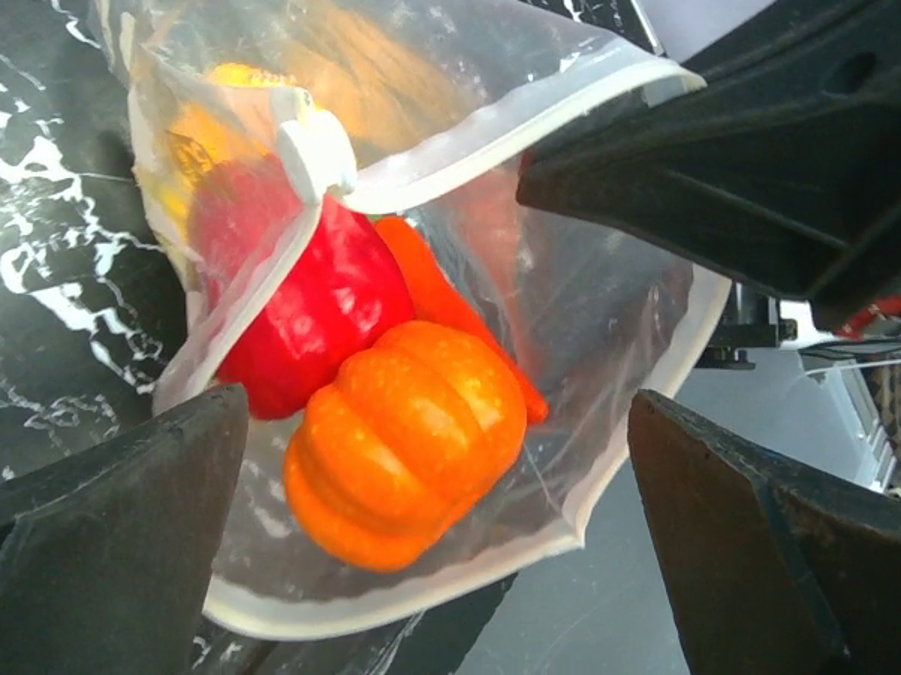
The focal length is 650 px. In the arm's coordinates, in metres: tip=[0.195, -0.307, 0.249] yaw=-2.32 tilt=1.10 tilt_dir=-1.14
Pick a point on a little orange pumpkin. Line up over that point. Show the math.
Little orange pumpkin: pixel (406, 443)
Spot straight below the gripper: (335, 395)
Error right in the picture ≈ 0.012 m
Error up in the picture ≈ -0.012 m
Picture right, in the arm's axes = (cos(yaw), sin(yaw)) = (cos(-2.32), sin(-2.32)) = (-0.681, -0.732)
Picture up, in the arm's axes = (-sin(yaw), cos(yaw)) = (0.732, -0.681)
Move = error right · picture right + error up · picture up = 0.012 · (-0.681, -0.732) + (-0.012) · (0.732, -0.681) = (-0.017, -0.001) m
New position = tip + move = (0.195, -0.307) + (-0.017, -0.001) = (0.178, -0.308) m
Distance to move = √((-0.017)² + (-0.001)²) = 0.017 m
Already lined up (within 0.02 m)? 0.017 < 0.02, so yes
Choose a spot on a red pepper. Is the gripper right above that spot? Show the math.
Red pepper: pixel (338, 301)
Spot straight below the gripper: (335, 395)
Error right in the picture ≈ 0.006 m
Error up in the picture ≈ 0.029 m
Picture right, in the arm's axes = (cos(yaw), sin(yaw)) = (cos(-2.32), sin(-2.32)) = (-0.681, -0.732)
Picture up, in the arm's axes = (-sin(yaw), cos(yaw)) = (0.732, -0.681)
Move = error right · picture right + error up · picture up = 0.006 · (-0.681, -0.732) + 0.029 · (0.732, -0.681) = (0.017, -0.024) m
New position = tip + move = (0.195, -0.307) + (0.017, -0.024) = (0.212, -0.331) m
Distance to move = √(0.017² + (-0.024)²) = 0.029 m
Lined up (within 0.02 m)? 0.029 ≥ 0.02, so no
